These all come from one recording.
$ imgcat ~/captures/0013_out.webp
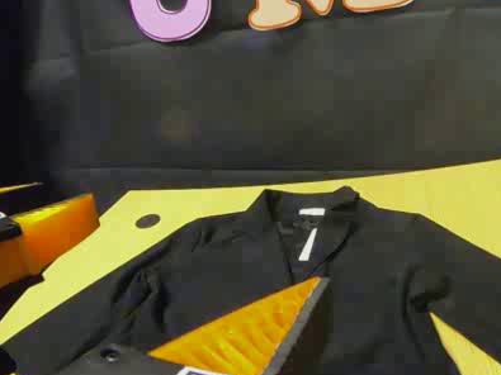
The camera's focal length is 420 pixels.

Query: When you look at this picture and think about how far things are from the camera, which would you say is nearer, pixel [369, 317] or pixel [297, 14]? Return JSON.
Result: {"estimate": "pixel [369, 317]"}
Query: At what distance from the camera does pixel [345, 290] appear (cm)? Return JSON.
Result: {"estimate_cm": 48.7}
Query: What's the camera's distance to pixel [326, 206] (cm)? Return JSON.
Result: {"estimate_cm": 67.6}
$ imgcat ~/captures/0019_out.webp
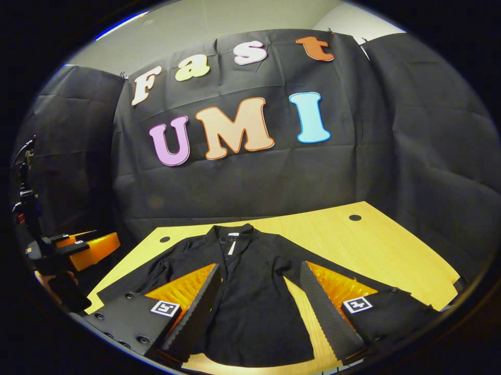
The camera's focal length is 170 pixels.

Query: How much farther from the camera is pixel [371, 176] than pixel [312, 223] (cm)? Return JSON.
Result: {"estimate_cm": 11.0}
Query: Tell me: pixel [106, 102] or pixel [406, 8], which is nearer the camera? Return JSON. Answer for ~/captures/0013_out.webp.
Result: {"estimate": "pixel [406, 8]"}
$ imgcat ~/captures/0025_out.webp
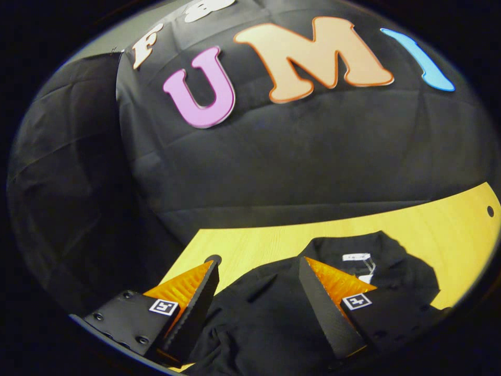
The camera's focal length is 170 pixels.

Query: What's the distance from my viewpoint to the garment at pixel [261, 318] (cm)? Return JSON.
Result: {"estimate_cm": 19.9}
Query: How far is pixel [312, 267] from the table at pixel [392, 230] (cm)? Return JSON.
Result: {"estimate_cm": 31.1}
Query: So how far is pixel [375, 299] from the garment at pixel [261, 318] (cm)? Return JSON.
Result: {"estimate_cm": 23.0}
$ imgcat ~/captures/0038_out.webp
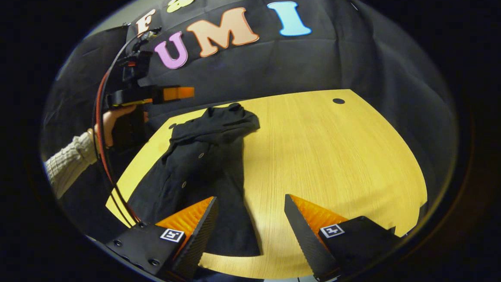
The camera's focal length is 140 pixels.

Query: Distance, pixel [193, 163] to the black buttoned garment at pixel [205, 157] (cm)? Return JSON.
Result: {"estimate_cm": 4.0}
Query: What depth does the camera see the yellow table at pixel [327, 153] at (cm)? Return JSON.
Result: {"estimate_cm": 31.3}
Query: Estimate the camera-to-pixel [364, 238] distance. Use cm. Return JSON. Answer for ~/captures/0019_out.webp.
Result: {"estimate_cm": 45.7}
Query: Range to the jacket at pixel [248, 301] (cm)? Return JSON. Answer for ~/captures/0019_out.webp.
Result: {"estimate_cm": 30.7}
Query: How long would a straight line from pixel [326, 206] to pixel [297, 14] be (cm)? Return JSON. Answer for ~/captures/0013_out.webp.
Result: {"estimate_cm": 45.7}
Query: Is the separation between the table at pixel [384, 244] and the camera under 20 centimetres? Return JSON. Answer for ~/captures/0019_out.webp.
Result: {"estimate": false}
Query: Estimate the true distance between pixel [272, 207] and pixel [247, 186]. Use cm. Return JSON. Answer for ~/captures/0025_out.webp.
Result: {"estimate_cm": 12.1}
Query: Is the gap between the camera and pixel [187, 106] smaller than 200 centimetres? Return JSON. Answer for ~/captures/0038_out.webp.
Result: {"estimate": true}
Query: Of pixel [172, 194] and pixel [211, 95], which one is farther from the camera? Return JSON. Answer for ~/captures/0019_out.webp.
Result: {"estimate": "pixel [172, 194]"}
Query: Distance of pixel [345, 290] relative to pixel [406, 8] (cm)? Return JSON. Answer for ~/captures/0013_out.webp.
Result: {"estimate_cm": 62.2}
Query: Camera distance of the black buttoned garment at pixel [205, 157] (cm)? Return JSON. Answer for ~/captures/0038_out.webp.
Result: {"estimate_cm": 38.3}
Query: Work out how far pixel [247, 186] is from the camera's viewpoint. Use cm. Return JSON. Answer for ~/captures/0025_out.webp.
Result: {"estimate_cm": 60.3}
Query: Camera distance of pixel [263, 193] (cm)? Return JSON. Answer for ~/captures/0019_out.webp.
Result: {"estimate_cm": 88.4}
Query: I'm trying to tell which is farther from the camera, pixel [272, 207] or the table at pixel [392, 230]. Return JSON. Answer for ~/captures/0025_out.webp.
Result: {"estimate": "pixel [272, 207]"}
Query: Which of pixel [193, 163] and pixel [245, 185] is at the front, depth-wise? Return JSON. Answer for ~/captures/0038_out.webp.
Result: {"estimate": "pixel [245, 185]"}
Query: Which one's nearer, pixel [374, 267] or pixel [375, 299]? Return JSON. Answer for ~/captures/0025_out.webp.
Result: {"estimate": "pixel [375, 299]"}
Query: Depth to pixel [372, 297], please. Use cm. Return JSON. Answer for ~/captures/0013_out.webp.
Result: {"estimate_cm": 45.8}
